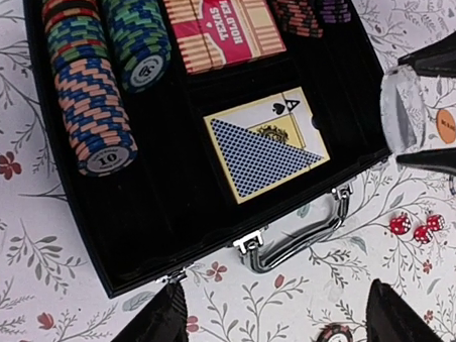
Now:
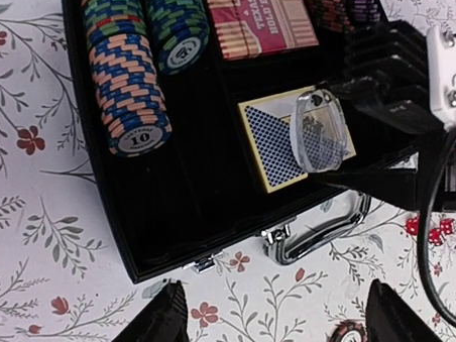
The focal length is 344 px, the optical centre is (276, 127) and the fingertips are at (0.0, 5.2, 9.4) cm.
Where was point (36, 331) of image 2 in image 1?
out of view
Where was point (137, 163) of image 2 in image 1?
[109, 182]
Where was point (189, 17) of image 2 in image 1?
[148, 36]
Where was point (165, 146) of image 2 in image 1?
[134, 164]
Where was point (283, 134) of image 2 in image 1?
[251, 144]
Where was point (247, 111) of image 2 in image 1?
[213, 124]
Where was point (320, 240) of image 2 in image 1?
[298, 246]
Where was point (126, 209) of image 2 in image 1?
[98, 227]
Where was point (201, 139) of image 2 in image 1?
[168, 155]
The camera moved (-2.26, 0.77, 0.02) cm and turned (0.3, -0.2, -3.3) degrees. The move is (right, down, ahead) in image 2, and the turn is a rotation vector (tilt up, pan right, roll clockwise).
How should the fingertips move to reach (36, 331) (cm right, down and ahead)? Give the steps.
In image 1: out of view, so can't triangulate
Depth ≈ 15.1 cm
Right of the camera ≈ -14.9 cm
Down from the camera ≈ 12.7 cm
Offset = (right, down, depth) − fingertips = (-14.9, 12.7, 15.1) − (0.0, 5.2, 9.4) = (-14.9, 7.5, 5.7) cm
Between the fingers? no
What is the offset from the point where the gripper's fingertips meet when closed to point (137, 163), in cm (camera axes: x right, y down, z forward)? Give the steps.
In image 1: (109, 182)
Lens distortion: too large to triangulate
Depth ≈ 20.5 cm
Right of the camera ≈ -8.8 cm
Down from the camera ≈ 2.3 cm
Offset = (right, down, depth) − fingertips = (-8.8, 2.3, 20.5) − (0.0, 5.2, 9.4) = (-8.8, -2.9, 11.1) cm
Between the fingers? no
